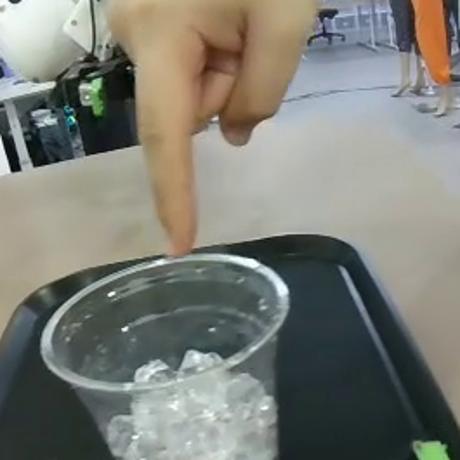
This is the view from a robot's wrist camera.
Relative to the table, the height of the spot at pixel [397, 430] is 0.0 cm.
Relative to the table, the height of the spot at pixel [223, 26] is 20.1 cm.
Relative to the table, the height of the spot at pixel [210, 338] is 7.9 cm.
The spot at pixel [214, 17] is 20.5 cm above the table.
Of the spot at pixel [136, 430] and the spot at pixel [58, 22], the spot at pixel [136, 430] is lower.
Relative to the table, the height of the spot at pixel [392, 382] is 0.0 cm.
